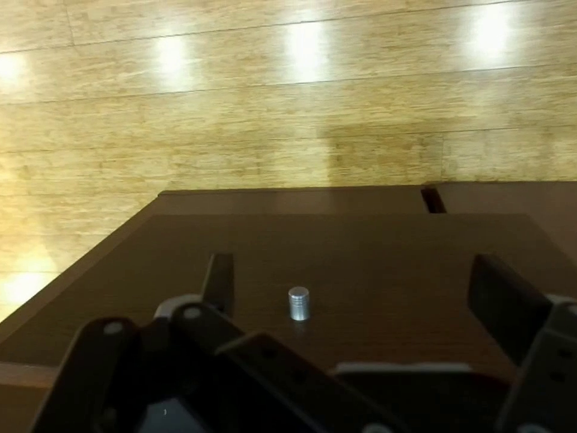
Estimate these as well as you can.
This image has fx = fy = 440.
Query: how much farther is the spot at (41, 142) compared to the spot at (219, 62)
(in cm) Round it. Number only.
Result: 17
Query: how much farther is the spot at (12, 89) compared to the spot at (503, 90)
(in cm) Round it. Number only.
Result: 19
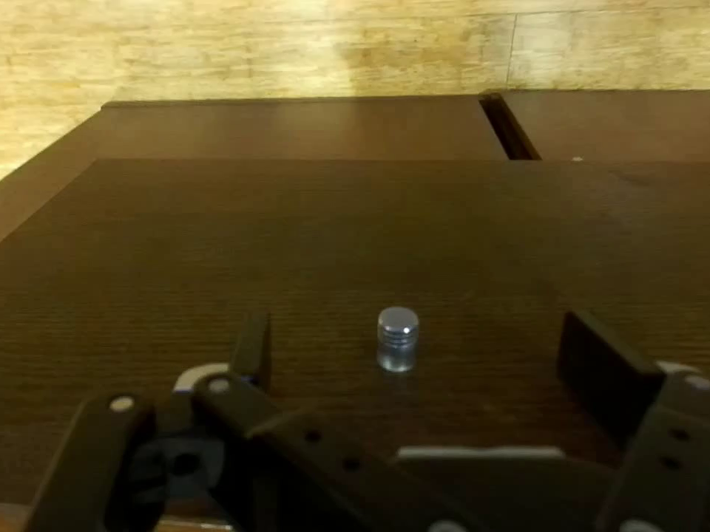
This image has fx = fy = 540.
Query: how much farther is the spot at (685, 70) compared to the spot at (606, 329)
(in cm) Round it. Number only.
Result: 84
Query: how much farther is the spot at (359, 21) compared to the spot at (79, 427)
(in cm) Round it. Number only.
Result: 86
